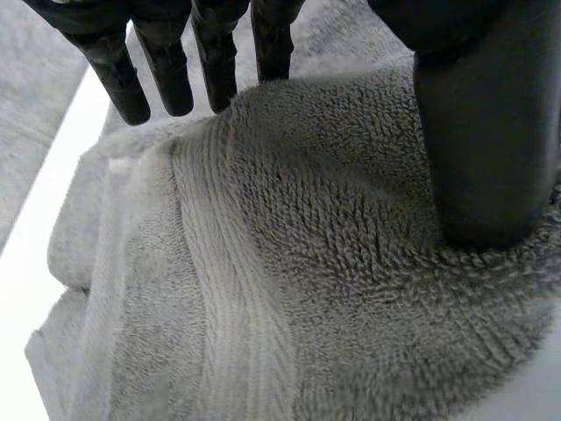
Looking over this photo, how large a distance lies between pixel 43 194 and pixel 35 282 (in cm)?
16.8

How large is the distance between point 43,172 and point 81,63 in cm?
20.7

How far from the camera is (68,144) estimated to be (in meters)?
0.480

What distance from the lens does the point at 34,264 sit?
0.370 meters

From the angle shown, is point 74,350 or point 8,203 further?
point 8,203

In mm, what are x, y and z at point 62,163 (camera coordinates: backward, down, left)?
(-459, -67, 294)

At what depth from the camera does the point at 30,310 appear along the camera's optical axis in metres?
0.323

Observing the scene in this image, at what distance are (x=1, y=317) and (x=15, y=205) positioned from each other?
201 mm

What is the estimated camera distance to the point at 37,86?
1.725 feet

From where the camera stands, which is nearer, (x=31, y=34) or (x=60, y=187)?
(x=60, y=187)

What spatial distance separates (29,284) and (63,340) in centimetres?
17.3

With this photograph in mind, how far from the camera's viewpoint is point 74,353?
21.6 centimetres

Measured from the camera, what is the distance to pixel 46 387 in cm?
22.1

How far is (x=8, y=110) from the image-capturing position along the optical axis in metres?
0.496

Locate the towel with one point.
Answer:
[289, 290]

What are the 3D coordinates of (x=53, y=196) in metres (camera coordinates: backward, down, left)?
(-0.426, -0.021, 0.284)

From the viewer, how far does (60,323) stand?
0.236 metres
